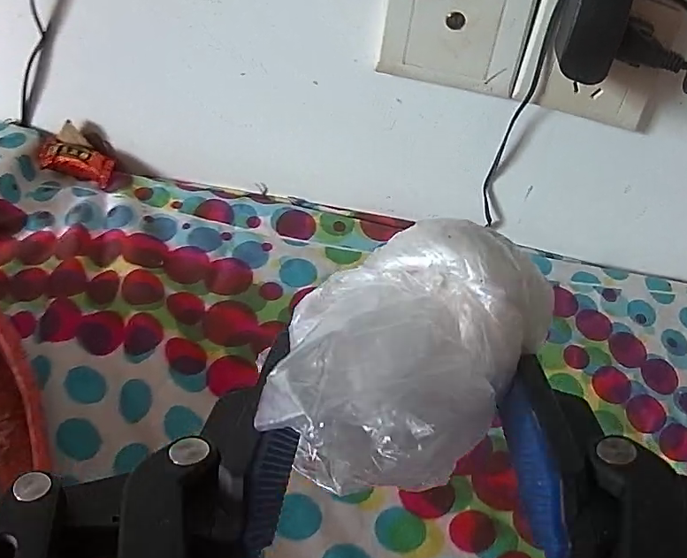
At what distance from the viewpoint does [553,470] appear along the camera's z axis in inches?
3.01

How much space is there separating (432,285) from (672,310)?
1.110 feet

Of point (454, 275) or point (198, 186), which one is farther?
point (198, 186)

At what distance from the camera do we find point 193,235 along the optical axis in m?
0.37

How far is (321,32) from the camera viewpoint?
0.31m

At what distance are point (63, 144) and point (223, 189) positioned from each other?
141mm

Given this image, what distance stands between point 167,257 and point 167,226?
0.103 feet

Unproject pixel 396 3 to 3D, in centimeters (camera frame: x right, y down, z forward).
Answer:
(2.8, -15.5, 27.9)

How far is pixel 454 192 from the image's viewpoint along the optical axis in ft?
1.23

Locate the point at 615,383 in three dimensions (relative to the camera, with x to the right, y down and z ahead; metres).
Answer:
(0.171, 0.071, 0.314)

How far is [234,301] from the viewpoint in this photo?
1.106 feet

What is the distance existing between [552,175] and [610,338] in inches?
4.70

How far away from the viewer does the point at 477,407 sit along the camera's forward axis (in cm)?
10.1

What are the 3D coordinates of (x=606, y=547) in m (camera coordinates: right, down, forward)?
(0.035, 0.039, 0.064)

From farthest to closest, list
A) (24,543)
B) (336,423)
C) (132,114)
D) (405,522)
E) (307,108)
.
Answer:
(132,114), (307,108), (405,522), (336,423), (24,543)

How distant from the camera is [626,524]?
0.202ft

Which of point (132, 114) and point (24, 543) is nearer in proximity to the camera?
point (24, 543)

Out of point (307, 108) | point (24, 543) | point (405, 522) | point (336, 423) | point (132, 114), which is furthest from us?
point (132, 114)

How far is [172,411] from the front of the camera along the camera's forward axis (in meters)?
0.27

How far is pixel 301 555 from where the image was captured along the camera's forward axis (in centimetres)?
23.4

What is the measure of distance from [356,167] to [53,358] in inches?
9.31

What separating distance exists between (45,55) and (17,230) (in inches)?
5.36

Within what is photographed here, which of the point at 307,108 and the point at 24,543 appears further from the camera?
the point at 307,108
